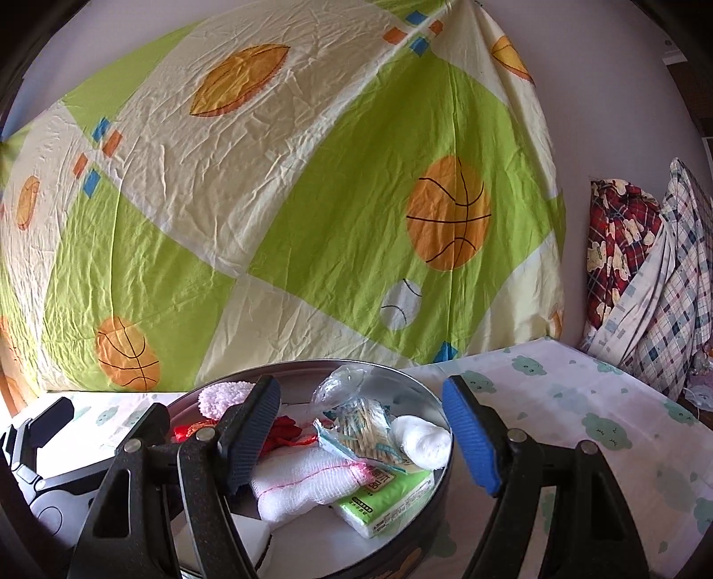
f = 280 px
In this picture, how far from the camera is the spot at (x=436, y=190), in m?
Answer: Depth: 0.343m.
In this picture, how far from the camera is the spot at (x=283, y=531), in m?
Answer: Depth: 0.142m.
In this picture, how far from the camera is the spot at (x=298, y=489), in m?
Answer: Depth: 0.155m.
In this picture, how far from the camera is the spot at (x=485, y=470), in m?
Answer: Depth: 0.066m.
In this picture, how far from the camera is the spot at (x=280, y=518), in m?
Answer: Depth: 0.137m.
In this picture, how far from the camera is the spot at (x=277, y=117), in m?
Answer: Depth: 0.284m.
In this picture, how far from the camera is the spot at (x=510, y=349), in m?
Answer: About 0.397m from the camera.
